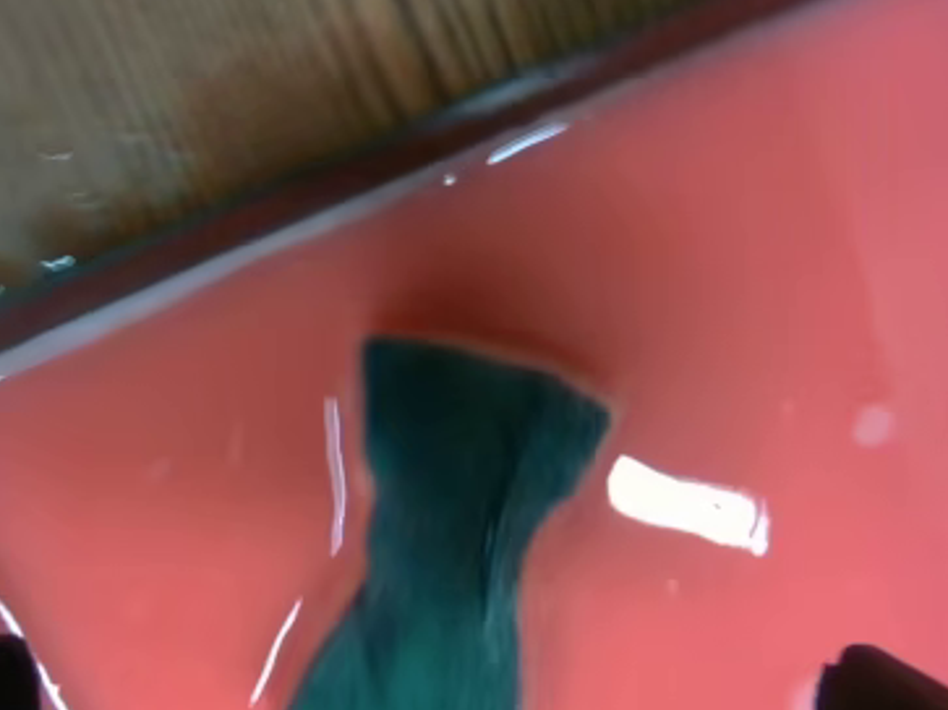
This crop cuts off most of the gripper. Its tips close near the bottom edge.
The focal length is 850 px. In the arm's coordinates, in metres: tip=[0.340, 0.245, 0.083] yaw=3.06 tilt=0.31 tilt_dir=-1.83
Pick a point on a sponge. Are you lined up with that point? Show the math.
Sponge: pixel (484, 432)
Spot straight below the gripper: (407, 511)
Gap right in the picture ~ 0.014 m
Gap up in the picture ~ 0.016 m
Picture right, in the arm's axes = (cos(yaw), sin(yaw)) = (cos(3.06), sin(3.06)) = (-0.997, 0.082)
Picture up, in the arm's axes = (-sin(yaw), cos(yaw)) = (-0.082, -0.997)
Move = gap right * picture right + gap up * picture up = 0.014 * (-0.997, 0.082) + 0.016 * (-0.082, -0.997) = (-0.015, -0.015) m
Target = tip + move = (0.340, 0.245) + (-0.015, -0.015) = (0.325, 0.230) m
Distance to move = sqrt((-0.015)**2 + (-0.015)**2) = 0.021 m
Lined up (within 0.02 m)? 0.021 >= 0.02, so no
